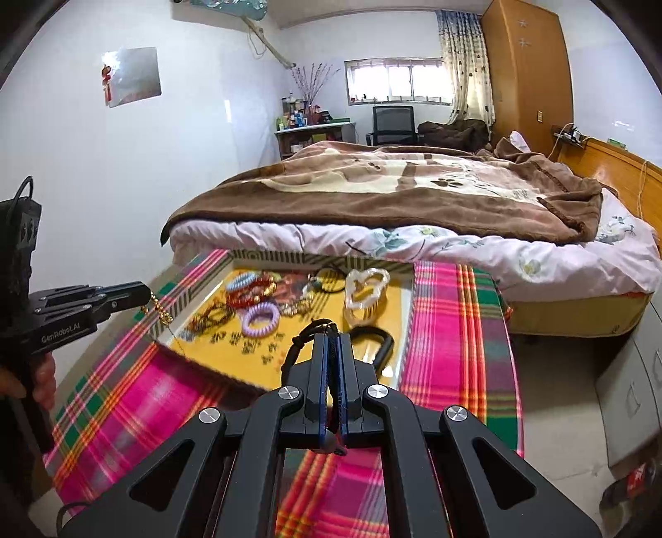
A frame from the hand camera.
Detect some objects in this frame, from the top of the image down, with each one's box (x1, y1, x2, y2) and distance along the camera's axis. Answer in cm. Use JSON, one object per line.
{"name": "black office chair", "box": [366, 105, 418, 146], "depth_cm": 219.1}
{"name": "brown blanket", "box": [161, 139, 602, 245], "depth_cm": 83.2}
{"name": "yellow shallow box", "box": [157, 251, 414, 390], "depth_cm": 29.4}
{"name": "red bead bracelet", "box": [226, 276, 276, 310], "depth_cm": 37.3}
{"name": "purple coil hair tie", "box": [242, 302, 280, 338], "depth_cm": 33.1}

